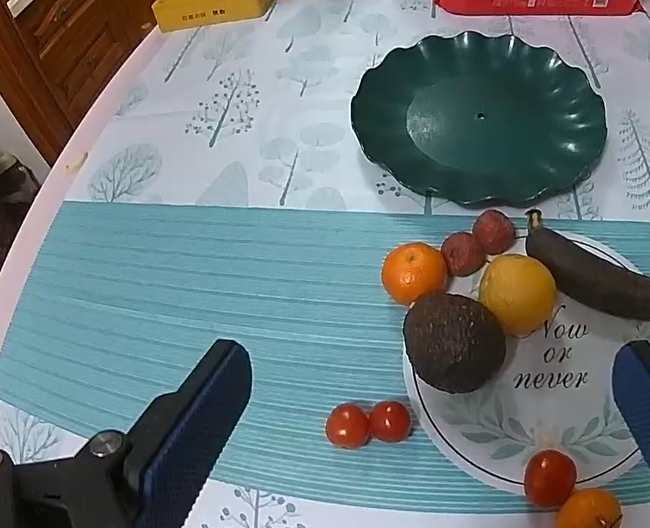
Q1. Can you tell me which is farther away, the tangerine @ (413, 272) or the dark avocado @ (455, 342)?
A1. The tangerine.

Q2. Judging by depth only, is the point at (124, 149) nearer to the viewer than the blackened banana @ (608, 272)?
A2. No.

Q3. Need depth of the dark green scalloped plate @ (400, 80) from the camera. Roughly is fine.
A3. About 46 cm.

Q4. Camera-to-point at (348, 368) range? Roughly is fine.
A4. About 33 cm.

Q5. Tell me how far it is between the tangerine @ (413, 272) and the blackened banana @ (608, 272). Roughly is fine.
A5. About 14 cm.

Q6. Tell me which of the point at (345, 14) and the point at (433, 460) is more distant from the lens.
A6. The point at (345, 14).

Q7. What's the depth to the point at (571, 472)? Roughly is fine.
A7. About 24 cm.

